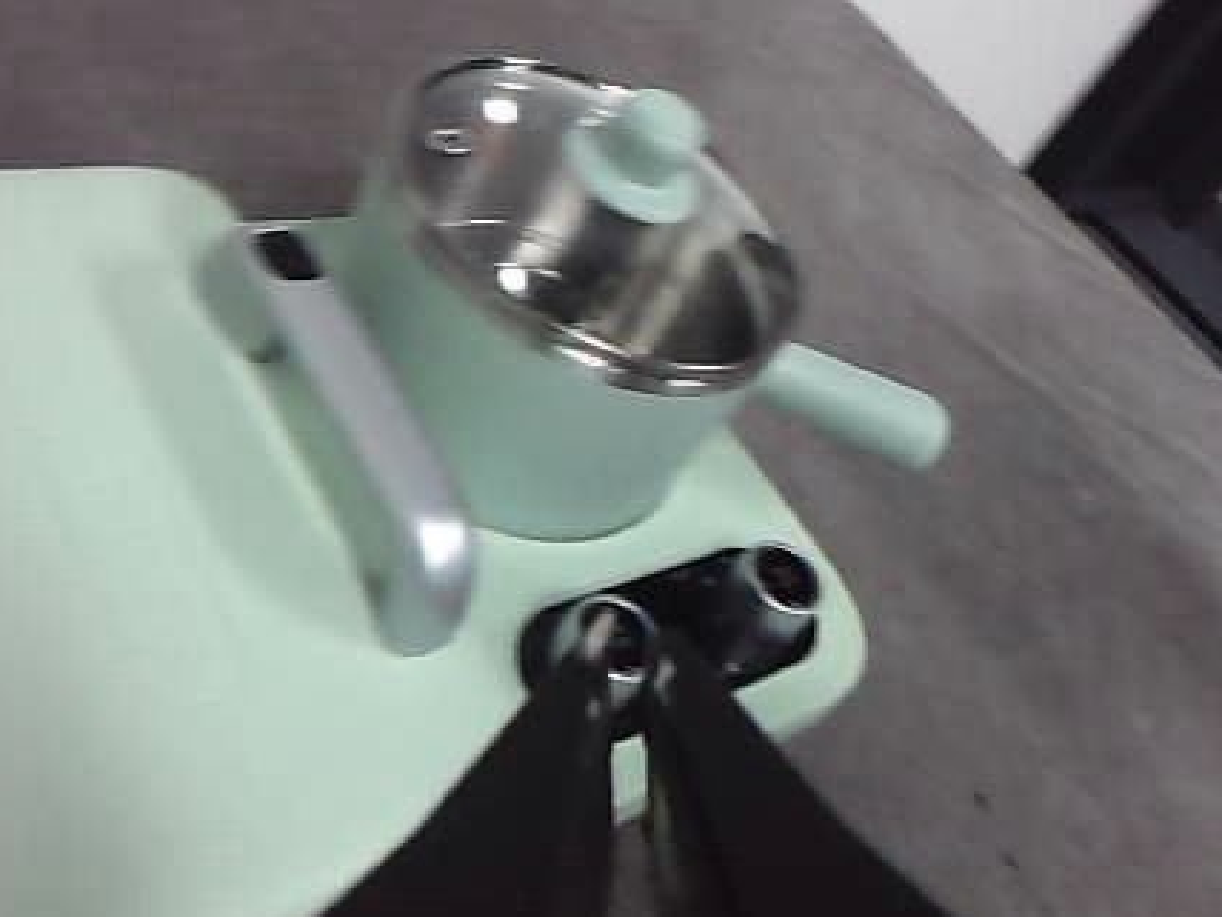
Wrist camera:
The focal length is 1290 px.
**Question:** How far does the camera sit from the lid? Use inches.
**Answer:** 16.7

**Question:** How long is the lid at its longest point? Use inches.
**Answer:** 5.8

